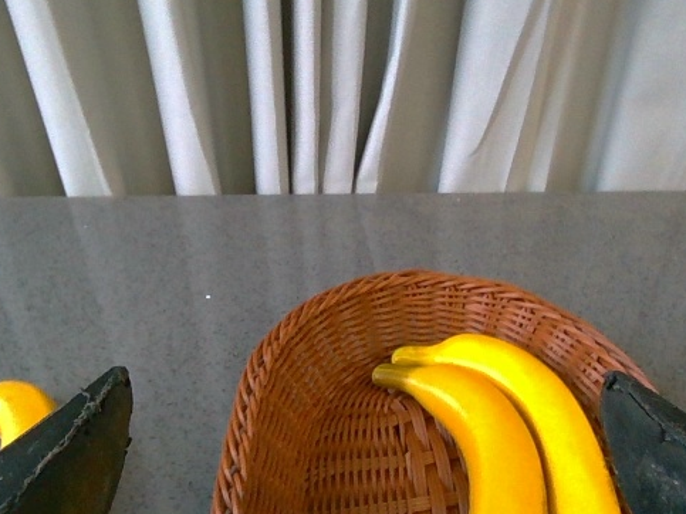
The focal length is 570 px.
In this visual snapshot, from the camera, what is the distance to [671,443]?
3.28 inches

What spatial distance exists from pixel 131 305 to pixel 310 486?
10.08 inches

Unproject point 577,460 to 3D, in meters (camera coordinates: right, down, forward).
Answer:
(0.125, 0.109, 0.304)

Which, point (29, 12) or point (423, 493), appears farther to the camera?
point (29, 12)

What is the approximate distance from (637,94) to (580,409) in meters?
0.422

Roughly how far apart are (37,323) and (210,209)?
0.238 m

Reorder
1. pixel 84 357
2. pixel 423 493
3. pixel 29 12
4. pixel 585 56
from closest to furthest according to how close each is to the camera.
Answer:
pixel 423 493 → pixel 84 357 → pixel 29 12 → pixel 585 56

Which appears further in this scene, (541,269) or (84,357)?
(541,269)

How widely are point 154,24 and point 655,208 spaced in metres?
0.586

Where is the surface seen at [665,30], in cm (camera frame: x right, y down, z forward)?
(32.0, -22.5, 57.1)

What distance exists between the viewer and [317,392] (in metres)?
0.383

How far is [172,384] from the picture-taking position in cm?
41.8

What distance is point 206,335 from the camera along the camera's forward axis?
46.6cm

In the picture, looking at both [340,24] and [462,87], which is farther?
[462,87]

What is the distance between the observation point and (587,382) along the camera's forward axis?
35.9cm

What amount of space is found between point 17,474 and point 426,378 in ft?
1.031

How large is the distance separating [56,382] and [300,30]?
395 millimetres

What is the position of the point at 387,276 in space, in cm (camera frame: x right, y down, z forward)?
(3.2, 1.4, 41.7)

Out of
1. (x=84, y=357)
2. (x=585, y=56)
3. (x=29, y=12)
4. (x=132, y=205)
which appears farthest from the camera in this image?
(x=132, y=205)

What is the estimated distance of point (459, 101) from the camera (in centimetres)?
61.0

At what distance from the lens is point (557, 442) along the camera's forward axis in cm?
31.6

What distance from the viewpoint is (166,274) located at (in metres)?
0.540

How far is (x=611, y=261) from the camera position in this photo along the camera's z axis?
1.846 feet
